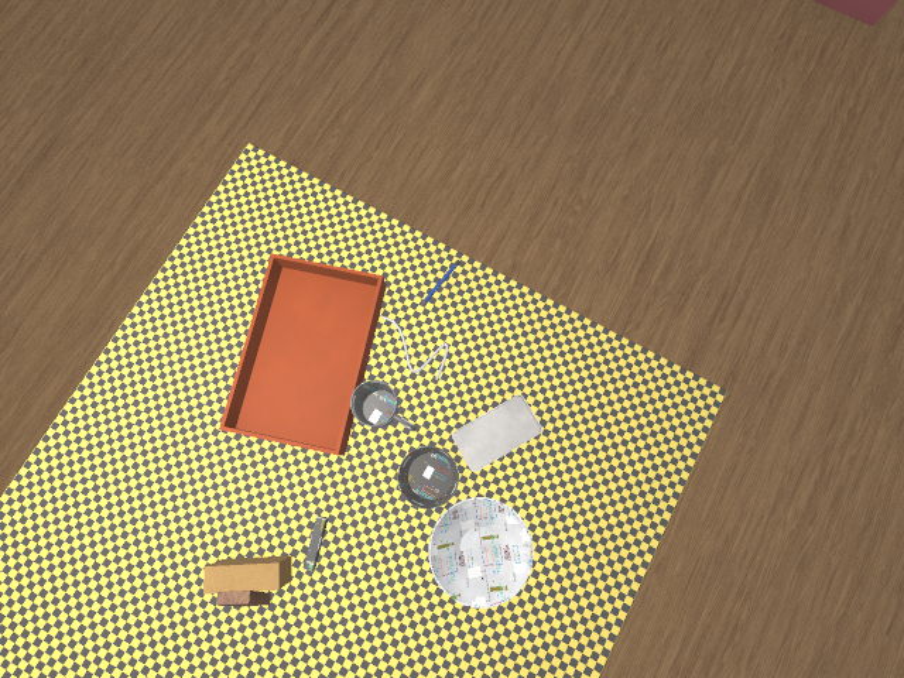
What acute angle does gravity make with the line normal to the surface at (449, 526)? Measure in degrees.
42 degrees

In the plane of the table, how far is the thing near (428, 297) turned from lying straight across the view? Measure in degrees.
51 degrees

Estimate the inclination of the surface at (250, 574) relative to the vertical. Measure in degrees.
90 degrees

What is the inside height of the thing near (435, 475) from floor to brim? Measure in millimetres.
90 mm

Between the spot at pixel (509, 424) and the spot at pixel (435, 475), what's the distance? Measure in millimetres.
153 mm

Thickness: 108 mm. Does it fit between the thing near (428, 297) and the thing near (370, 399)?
yes

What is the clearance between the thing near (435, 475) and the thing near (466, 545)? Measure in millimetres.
15 mm

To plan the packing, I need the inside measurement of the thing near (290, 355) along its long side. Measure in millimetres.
299 mm

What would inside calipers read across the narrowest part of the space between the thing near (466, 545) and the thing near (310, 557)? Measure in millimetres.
176 mm

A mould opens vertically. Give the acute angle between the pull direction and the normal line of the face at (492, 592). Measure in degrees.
43 degrees

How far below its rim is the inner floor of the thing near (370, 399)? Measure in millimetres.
89 mm

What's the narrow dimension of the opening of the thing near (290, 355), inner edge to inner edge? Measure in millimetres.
188 mm

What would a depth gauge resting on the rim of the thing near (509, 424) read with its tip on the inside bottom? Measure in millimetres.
12 mm

